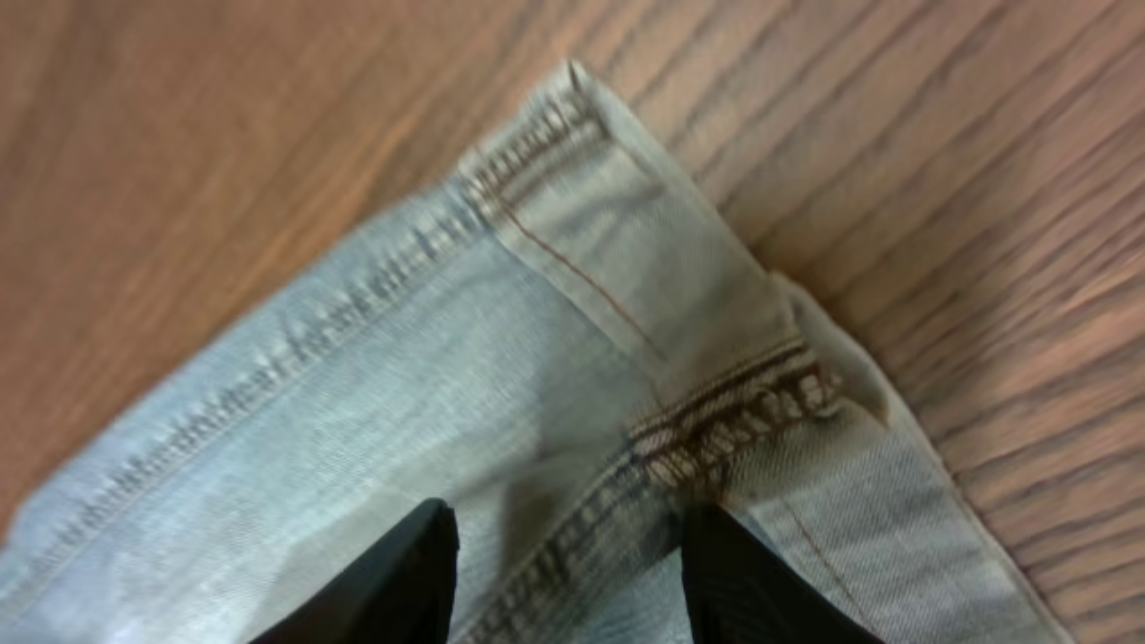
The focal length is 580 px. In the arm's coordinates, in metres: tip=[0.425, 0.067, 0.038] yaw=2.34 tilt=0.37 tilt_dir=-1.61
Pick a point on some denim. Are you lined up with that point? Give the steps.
Denim: at (539, 358)
Going straight down, the gripper lands at: (617, 434)
Gap right in the image ≈ -0.019 m
Gap up in the image ≈ 0.017 m
Image right, in the arm's axes = (cos(yaw), sin(yaw)) = (cos(2.34), sin(2.34)) = (-0.696, 0.718)
Image up, in the arm's axes = (-sin(yaw), cos(yaw)) = (-0.718, -0.696)
Move = gap right * image right + gap up * image up = -0.019 * (-0.696, 0.718) + 0.017 * (-0.718, -0.696) = (0.001, -0.025) m
Target = tip + move = (0.425, 0.067) + (0.001, -0.025) = (0.426, 0.042) m
Length of the move = sqrt(0.001^2 + (-0.025)^2) = 0.025 m
Lined up (within 0.02 m)? 0.025 >= 0.02, so no
